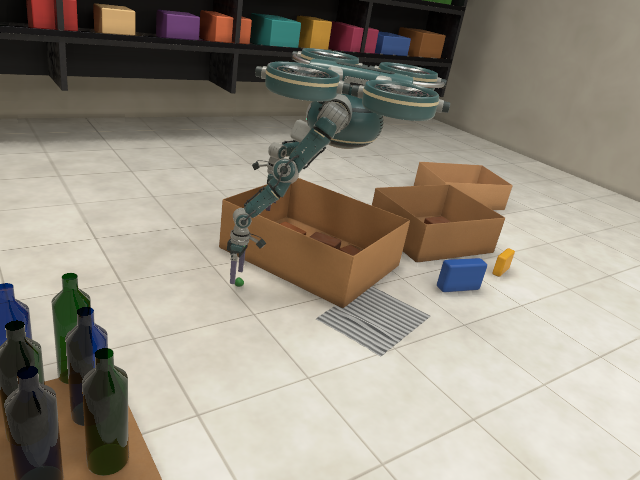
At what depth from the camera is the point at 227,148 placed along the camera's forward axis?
3.41 metres

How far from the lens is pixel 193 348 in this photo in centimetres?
163.5

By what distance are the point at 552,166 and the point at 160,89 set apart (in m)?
3.04

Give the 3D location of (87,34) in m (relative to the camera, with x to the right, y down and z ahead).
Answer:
(-1.164, -1.029, 2.667)

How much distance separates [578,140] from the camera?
4034mm

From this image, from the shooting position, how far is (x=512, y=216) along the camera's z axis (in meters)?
3.09

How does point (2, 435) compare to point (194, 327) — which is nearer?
point (2, 435)

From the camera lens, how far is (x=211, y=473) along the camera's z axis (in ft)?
4.10

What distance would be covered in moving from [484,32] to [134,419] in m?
4.36

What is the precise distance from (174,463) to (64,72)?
2203 millimetres

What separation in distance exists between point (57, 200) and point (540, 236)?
95.60 inches

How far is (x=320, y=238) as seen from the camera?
232.0cm

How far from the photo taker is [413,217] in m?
2.37

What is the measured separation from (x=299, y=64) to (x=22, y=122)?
228.3cm

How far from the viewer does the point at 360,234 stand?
7.829 feet

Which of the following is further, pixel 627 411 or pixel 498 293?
pixel 498 293

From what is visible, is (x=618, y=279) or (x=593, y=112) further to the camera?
(x=593, y=112)

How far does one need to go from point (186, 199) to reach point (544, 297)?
1707 millimetres

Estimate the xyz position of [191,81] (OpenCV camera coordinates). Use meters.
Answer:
(-0.923, -1.138, 3.823)

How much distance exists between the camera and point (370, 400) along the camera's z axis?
1549 mm

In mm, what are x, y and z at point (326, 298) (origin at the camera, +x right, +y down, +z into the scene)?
(24, 218, 1981)

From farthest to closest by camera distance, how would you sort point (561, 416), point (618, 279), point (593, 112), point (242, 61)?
point (593, 112) > point (242, 61) > point (618, 279) > point (561, 416)

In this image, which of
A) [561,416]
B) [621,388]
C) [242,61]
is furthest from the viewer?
[242,61]
